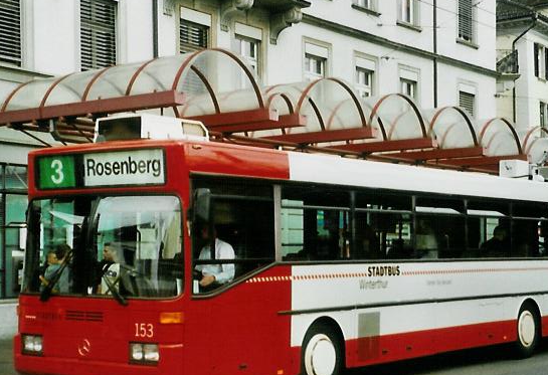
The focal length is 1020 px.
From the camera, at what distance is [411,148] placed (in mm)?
19207

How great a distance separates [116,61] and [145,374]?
1286 centimetres

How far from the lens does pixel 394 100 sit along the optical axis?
19.7 meters

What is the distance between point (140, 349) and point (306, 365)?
7.77ft

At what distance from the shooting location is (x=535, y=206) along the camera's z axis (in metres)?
17.0

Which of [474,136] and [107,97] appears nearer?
[107,97]

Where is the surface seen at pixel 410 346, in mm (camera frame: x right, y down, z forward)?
(1848, 2150, 13663)

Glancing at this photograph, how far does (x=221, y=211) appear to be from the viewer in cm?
1079

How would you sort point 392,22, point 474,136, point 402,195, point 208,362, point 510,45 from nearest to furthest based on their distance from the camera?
point 208,362, point 402,195, point 474,136, point 392,22, point 510,45

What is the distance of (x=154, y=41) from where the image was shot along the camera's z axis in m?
22.5

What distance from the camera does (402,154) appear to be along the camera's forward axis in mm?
21236

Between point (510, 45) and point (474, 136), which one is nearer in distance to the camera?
point (474, 136)

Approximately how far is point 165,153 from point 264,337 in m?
2.32

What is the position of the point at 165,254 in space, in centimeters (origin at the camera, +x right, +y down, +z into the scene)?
(-108, 67, 1023)

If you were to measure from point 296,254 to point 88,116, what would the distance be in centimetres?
465

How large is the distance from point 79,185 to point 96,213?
40cm

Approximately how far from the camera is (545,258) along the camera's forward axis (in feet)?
56.3

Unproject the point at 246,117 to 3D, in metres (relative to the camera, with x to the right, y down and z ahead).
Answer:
(-0.39, -1.02, 14.87)

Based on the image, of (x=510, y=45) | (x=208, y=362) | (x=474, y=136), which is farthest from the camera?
(x=510, y=45)

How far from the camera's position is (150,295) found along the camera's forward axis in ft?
33.5

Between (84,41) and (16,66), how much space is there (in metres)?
2.09

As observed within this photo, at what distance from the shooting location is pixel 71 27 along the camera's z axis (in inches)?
821

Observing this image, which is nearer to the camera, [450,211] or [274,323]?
[274,323]
